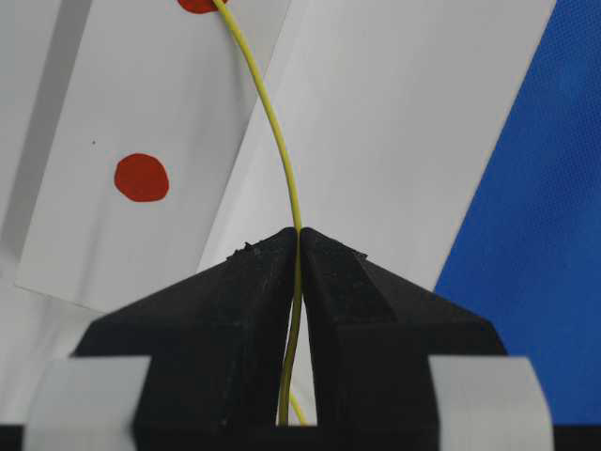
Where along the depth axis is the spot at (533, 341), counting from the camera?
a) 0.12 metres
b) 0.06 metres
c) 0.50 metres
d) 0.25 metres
d) 0.25 metres
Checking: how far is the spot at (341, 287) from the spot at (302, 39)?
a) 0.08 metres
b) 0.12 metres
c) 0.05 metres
b) 0.12 metres
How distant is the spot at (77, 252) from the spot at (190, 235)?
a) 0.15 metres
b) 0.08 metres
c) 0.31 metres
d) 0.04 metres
d) 0.04 metres
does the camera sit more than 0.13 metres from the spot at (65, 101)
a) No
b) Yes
b) Yes
